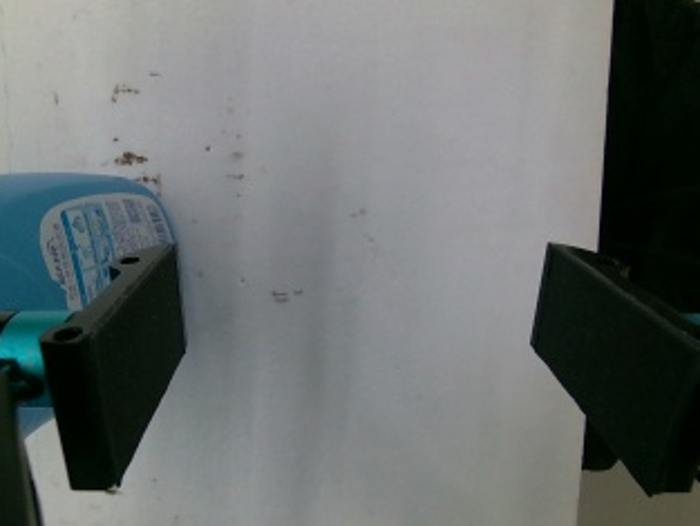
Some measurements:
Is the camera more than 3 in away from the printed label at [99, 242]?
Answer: yes
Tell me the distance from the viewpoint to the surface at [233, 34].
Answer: I'd estimate 0.235 m.
